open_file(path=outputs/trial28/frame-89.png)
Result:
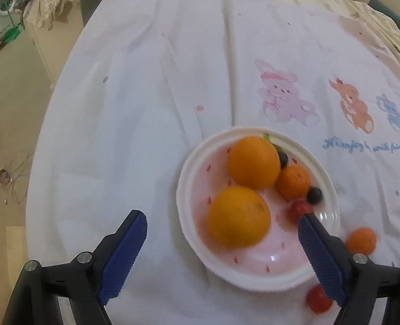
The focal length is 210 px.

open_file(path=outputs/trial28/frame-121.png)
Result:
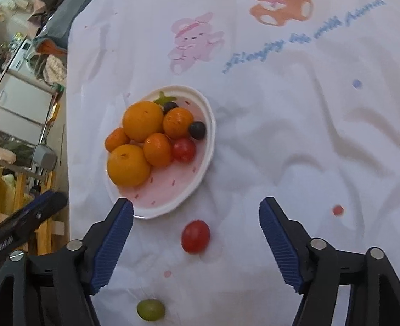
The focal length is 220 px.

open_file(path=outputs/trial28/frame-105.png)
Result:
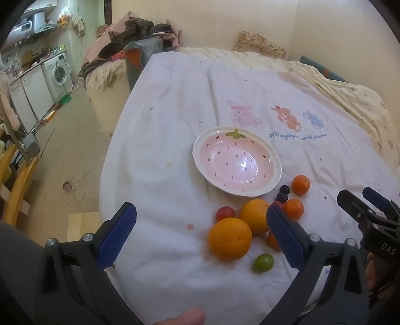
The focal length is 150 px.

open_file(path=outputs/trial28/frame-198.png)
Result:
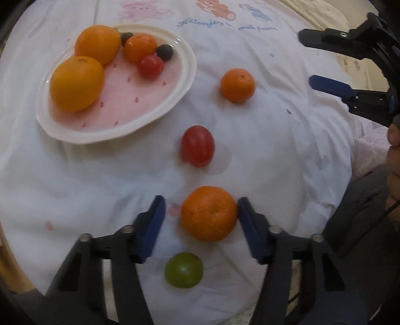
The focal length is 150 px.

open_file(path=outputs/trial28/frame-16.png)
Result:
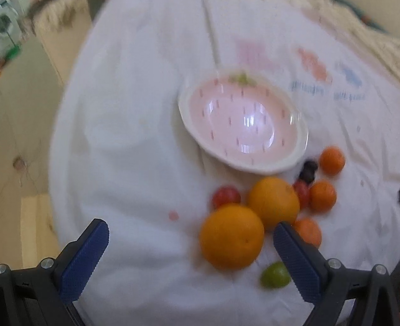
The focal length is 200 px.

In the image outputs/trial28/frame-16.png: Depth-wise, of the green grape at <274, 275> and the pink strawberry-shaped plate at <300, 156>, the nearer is the green grape.
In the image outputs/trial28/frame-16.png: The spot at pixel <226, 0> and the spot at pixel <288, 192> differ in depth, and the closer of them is the spot at pixel <288, 192>.
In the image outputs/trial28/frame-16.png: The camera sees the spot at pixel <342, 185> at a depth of 0.248 metres.
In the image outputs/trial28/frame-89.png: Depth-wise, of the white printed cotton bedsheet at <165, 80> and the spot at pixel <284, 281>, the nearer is the spot at pixel <284, 281>.
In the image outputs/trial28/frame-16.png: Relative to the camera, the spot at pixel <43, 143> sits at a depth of 0.761 metres.
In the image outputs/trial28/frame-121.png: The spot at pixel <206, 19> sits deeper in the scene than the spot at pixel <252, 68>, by 0.079 metres.
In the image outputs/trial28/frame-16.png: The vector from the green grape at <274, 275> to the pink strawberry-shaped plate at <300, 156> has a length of 0.156 metres.
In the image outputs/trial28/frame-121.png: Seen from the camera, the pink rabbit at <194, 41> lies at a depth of 0.340 metres.
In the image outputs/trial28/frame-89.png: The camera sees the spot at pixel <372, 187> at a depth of 0.259 metres.
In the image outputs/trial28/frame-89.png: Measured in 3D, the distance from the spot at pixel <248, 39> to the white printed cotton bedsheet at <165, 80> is 0.223 metres.
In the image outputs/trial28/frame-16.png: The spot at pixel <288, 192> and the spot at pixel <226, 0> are 0.684 metres apart.
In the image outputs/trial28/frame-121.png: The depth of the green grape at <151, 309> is 0.210 metres.
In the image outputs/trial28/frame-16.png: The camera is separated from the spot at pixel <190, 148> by 0.241 metres.
